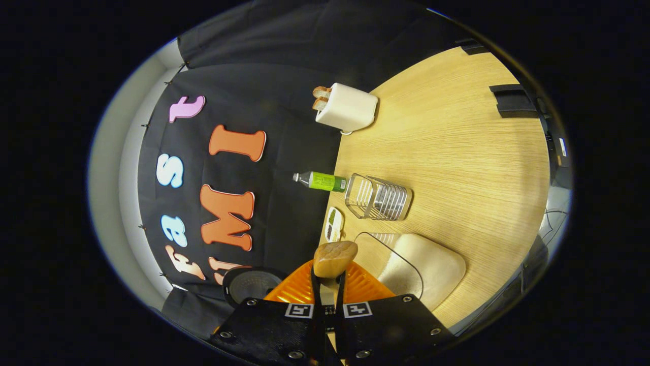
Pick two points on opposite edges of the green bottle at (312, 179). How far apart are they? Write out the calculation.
Physical size ≈ 18.6 cm
Opposite edges: (293, 176), (346, 186)
Size in the image = sqrt((346 - 293)^2 + (186 - 176)^2) = 54 px
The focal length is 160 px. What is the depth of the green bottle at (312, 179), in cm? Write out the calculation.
Distance = focal length * physical size / size in the image = 160 * 18.6 / 54 = 55.1 cm
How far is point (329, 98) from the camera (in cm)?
39.1
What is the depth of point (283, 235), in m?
0.810
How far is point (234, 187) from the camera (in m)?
0.702
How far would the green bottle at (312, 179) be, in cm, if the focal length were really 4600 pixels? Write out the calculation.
Distance = focal length * physical size / size in the image = 4600 * 18.6 / 54 = 1584.4 cm
